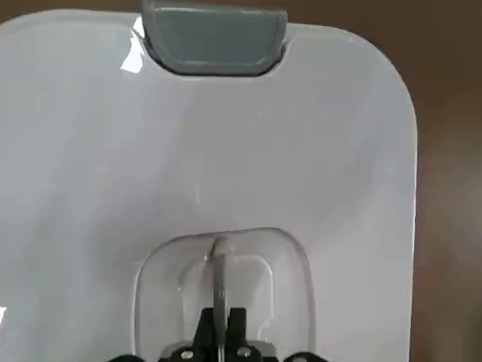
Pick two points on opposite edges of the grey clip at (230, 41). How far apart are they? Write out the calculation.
Real size ≈ 6.4 cm
Endpoints: (144, 35), (283, 46)
Apparent size = √((283 - 144)² + (46 - 35)²) = 139 px
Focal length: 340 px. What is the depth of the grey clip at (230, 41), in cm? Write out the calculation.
Depth = focal length × real size / apparent size = 340 × 6.4 / 139 = 15.7 cm
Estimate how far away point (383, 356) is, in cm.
21.0
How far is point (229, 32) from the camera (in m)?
0.153
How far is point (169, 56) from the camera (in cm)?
15.0
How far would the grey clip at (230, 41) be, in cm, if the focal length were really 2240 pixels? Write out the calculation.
Depth = focal length × real size / apparent size = 2240 × 6.4 / 139 = 103.1 cm
